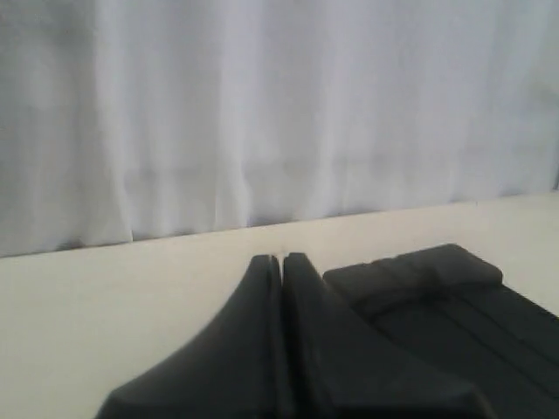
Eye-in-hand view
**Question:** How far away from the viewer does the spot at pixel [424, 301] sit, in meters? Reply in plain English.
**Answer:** The spot at pixel [424, 301] appears at a camera distance of 0.433 m.

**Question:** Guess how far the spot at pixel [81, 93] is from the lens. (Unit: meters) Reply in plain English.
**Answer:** Seen from the camera, the spot at pixel [81, 93] lies at a depth of 0.570 m.

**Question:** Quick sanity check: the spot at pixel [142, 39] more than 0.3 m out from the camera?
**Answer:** yes

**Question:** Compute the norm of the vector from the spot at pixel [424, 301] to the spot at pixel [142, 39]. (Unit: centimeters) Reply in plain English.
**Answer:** distance from the spot at pixel [424, 301] to the spot at pixel [142, 39] is roughly 47.5 cm

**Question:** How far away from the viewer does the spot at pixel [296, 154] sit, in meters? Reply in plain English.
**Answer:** The depth of the spot at pixel [296, 154] is 0.738 m.

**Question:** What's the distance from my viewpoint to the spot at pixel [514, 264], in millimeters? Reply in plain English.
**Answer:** The spot at pixel [514, 264] has a depth from the camera of 655 mm.

